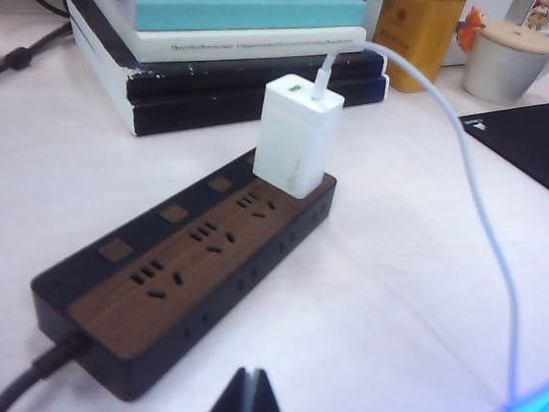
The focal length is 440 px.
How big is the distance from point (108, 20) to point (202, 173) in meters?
0.20

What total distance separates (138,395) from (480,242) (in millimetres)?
265

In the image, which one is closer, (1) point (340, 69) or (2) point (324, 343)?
(2) point (324, 343)

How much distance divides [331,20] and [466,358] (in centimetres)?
35.3

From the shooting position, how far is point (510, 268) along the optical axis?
1.063ft

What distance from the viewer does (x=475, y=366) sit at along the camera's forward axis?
0.837 ft

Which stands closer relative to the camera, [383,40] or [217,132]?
[217,132]

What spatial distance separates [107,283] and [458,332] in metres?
0.20

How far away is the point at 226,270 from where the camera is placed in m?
0.24

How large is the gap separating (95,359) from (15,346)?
0.05 m

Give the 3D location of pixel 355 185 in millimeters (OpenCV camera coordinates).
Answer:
(69, -17, 376)

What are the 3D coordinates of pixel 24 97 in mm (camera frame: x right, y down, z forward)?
(-218, -95, 400)

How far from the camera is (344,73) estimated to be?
47.3 cm

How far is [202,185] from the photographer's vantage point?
29.1 cm

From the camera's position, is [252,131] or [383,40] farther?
[383,40]

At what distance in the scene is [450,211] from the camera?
367mm

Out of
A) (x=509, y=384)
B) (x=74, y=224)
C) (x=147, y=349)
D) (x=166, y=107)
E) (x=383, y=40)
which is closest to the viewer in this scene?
(x=147, y=349)

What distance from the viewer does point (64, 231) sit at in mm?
288

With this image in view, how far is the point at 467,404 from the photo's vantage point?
236 millimetres

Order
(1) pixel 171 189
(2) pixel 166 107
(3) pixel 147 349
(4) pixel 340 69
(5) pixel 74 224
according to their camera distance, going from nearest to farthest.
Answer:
(3) pixel 147 349 < (5) pixel 74 224 < (1) pixel 171 189 < (2) pixel 166 107 < (4) pixel 340 69

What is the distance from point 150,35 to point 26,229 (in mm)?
186

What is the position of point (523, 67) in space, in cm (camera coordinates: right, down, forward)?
(29.7, -16.6, 51.9)

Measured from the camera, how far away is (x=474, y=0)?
1.906ft
